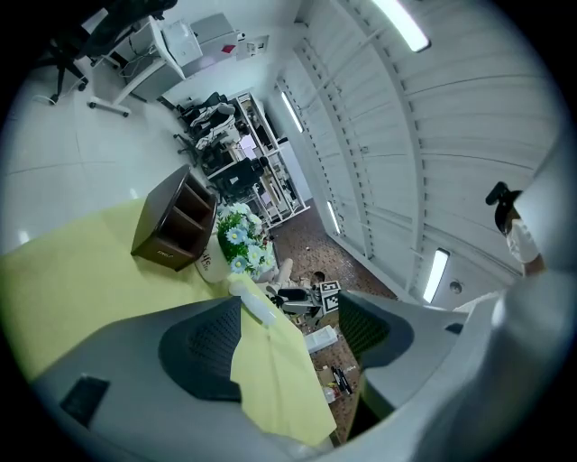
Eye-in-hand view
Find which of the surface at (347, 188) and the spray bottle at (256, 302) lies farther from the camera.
the surface at (347, 188)
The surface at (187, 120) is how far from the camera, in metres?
2.048 m
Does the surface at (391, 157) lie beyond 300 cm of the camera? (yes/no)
no
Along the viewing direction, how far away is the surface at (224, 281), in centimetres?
33.4 cm
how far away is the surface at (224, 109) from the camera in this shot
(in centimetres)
146.3 cm
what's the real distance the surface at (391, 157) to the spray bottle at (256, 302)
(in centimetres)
243.9 cm
